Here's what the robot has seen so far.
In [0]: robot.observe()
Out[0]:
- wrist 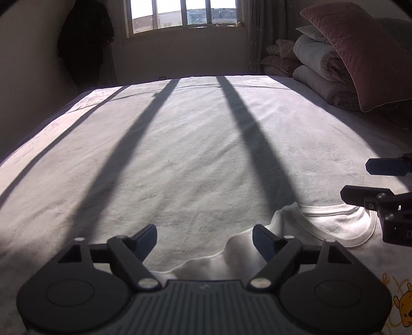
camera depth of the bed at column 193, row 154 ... 14.3 inches
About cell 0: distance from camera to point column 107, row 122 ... 22.6 inches
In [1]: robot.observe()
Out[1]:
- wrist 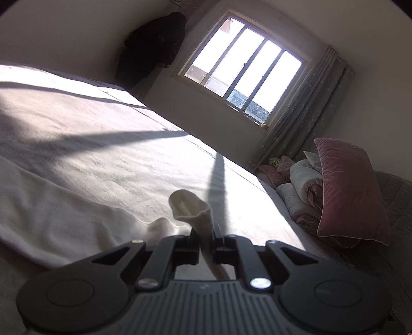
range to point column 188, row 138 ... 45.7 inches
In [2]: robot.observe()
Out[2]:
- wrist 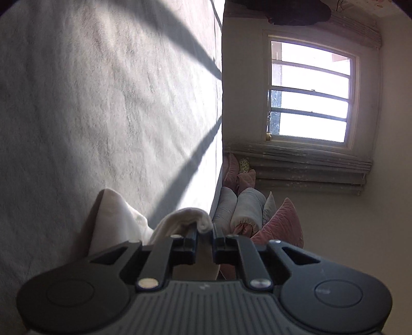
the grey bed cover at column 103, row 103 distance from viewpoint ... 4.9 inches
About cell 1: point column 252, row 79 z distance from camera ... 90.2 inches
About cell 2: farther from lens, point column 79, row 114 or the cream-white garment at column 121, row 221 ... the cream-white garment at column 121, row 221
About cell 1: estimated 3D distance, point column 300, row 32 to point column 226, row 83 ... 55.4 inches
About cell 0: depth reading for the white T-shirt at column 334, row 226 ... 8.2 inches
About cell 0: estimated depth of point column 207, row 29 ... 64.9 inches
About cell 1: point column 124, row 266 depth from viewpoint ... 2.7 inches
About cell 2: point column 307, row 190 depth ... 95.1 inches
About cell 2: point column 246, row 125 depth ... 88.9 inches
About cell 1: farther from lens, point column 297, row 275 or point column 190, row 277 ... point column 190, row 277
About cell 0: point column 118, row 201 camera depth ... 10.7 inches
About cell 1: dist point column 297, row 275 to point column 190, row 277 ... 6.0 inches
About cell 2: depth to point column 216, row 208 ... 45.9 inches
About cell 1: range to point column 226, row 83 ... 91.1 inches
